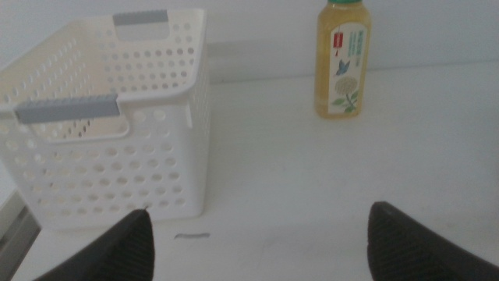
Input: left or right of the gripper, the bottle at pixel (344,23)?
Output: That's right.
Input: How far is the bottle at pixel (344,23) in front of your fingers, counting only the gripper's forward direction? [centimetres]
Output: About 32.6 centimetres.
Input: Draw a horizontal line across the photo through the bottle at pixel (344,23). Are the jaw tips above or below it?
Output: The jaw tips appear below the bottle at pixel (344,23) in the photo.
